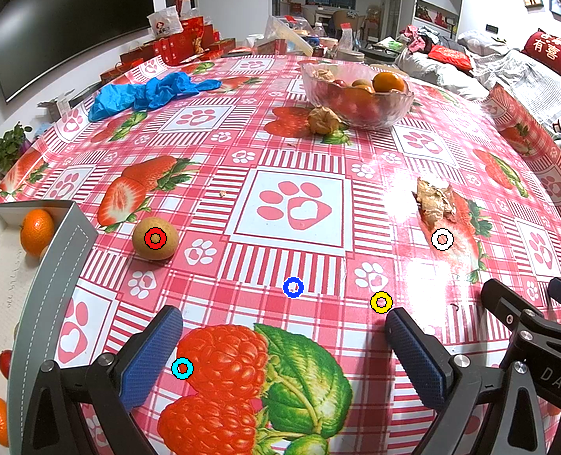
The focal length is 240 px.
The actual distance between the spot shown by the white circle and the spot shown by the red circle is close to 18.0 centimetres.
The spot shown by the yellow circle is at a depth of 11.6 centimetres.
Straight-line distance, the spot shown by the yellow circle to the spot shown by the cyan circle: 10.6 centimetres.
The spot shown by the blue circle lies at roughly 12.3 centimetres from the camera.
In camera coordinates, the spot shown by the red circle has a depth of 11.8 centimetres.
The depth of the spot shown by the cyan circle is 9.4 centimetres.
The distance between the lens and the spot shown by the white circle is 14.1 centimetres.
